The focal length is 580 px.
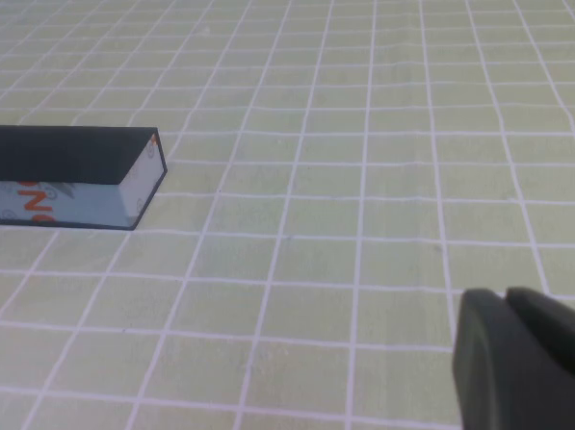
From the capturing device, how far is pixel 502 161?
39.3cm

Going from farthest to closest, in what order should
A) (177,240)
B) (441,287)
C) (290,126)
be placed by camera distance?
(290,126) > (177,240) > (441,287)

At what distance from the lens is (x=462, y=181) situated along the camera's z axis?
378 millimetres

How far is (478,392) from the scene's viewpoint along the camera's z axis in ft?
0.338

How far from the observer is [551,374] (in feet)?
0.271

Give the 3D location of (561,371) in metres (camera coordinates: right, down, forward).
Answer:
(0.039, 0.023, 0.084)

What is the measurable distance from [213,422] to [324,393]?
0.051 m

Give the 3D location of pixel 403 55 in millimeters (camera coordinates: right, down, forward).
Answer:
(104, -145, 531)

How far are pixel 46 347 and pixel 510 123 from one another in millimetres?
342

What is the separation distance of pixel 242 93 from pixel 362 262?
0.228 m

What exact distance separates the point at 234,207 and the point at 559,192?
0.660ft

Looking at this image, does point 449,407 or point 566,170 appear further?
point 566,170

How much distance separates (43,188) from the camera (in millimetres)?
351

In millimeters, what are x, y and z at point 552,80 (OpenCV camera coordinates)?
(212, -108, 474)

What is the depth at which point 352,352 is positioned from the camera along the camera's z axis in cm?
27.9

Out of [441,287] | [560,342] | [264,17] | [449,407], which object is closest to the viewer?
[560,342]

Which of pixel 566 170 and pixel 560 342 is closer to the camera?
pixel 560 342

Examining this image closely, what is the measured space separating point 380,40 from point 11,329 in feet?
1.360

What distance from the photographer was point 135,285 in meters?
0.325

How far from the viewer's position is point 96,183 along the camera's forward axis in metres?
0.343

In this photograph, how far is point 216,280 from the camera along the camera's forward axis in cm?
32.3

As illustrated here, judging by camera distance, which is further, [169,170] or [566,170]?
[169,170]

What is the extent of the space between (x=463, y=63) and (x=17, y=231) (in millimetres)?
381
